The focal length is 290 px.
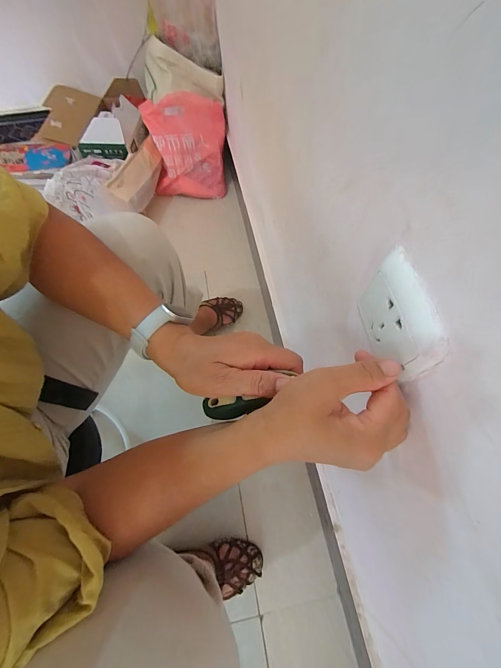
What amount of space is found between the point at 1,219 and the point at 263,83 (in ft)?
3.13

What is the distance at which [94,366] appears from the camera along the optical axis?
40.6 centimetres

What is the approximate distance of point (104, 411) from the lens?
2.102ft

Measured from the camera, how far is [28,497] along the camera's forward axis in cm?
22.9

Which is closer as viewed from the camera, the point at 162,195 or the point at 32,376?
the point at 32,376

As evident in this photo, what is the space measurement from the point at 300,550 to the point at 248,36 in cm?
125.2

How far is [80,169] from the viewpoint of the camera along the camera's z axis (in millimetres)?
814

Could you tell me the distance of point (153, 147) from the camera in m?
0.95

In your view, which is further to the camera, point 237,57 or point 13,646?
point 237,57

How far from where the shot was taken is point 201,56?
2.641 ft

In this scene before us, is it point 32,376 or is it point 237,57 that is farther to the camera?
point 237,57

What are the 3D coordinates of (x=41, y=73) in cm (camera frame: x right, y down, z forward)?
(-67.8, -84.2, 93.5)

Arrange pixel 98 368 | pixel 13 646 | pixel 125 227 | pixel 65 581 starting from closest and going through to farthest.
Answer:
pixel 13 646, pixel 65 581, pixel 125 227, pixel 98 368

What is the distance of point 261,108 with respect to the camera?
0.92m

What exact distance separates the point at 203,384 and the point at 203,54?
1.00 meters

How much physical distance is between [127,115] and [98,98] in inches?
5.98

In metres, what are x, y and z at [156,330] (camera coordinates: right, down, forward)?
(-0.085, -0.003, 0.260)

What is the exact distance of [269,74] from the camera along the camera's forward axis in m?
0.84

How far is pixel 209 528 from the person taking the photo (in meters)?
0.57

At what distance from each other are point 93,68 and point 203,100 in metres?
0.40

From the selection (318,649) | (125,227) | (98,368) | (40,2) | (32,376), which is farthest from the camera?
(40,2)

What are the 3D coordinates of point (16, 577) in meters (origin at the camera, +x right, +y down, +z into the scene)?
(-0.151, 0.157, 0.186)

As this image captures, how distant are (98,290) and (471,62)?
96.0 cm
